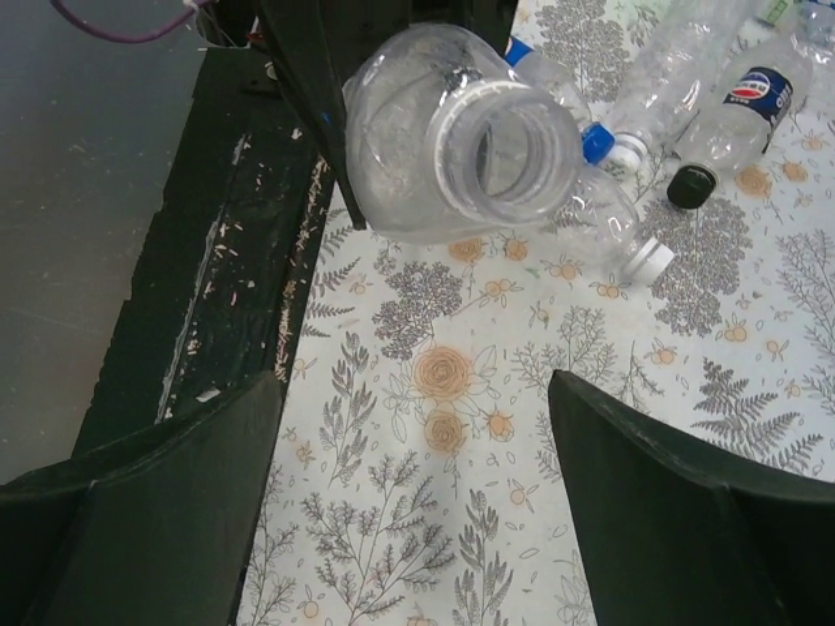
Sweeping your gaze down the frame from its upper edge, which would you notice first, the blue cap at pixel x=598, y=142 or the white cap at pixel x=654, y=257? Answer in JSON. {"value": "the blue cap"}
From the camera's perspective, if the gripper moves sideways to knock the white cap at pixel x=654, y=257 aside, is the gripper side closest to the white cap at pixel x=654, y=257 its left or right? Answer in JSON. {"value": "right"}
